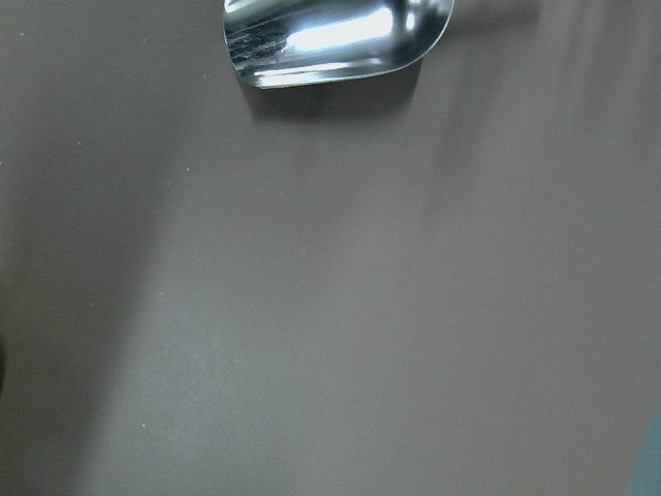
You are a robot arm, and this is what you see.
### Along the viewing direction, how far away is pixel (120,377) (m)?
That's 0.327 m.

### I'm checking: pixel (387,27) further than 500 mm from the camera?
nope

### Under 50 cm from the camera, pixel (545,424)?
yep

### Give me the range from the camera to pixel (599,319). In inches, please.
The camera is 14.9 in from pixel (599,319).

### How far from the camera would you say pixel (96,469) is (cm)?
33.0 cm or so.

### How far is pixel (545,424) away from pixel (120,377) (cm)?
Roughly 32.3 cm in a straight line.

